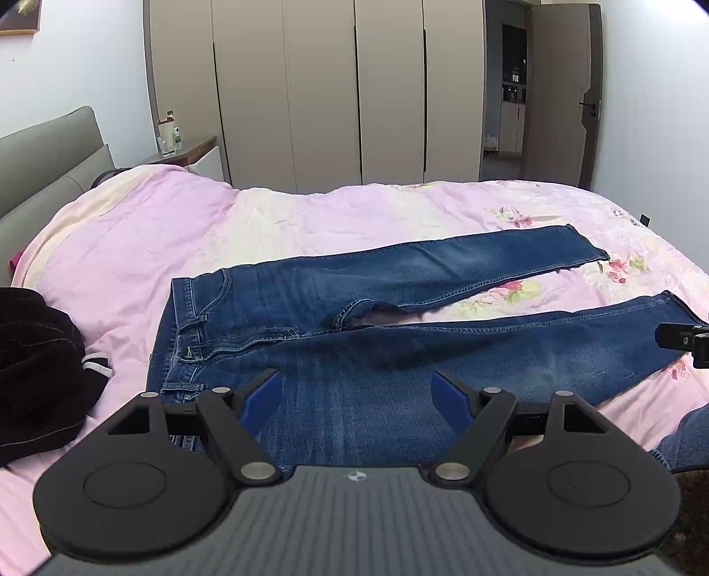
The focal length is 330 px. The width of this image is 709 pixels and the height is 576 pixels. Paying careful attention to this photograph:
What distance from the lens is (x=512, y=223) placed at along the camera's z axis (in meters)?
0.813

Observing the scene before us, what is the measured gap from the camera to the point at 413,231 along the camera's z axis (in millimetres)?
768

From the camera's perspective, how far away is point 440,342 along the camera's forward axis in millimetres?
444

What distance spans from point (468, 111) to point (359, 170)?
854 millimetres

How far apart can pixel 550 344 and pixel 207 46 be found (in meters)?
2.210

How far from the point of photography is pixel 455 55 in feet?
5.350

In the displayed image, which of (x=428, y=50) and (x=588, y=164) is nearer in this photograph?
(x=428, y=50)

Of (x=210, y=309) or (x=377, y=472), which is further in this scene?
(x=210, y=309)

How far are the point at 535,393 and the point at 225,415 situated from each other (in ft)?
1.317

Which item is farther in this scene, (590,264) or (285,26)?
(285,26)

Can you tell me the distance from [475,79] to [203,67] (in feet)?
5.683

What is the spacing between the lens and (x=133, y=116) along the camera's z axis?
135.8 cm

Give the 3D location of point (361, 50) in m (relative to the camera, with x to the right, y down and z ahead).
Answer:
(0.037, -1.465, 1.586)

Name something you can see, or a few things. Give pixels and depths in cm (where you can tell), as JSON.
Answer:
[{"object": "pink floral duvet", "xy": [133, 248], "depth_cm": 62.5}, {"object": "black garment", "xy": [36, 368]}, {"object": "grey headboard", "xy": [44, 146]}]

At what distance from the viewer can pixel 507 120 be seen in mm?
4075

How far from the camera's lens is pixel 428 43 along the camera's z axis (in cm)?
158.0

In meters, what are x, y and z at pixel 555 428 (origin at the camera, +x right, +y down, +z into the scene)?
(0.051, 0.034, 0.068)

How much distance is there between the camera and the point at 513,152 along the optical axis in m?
4.241
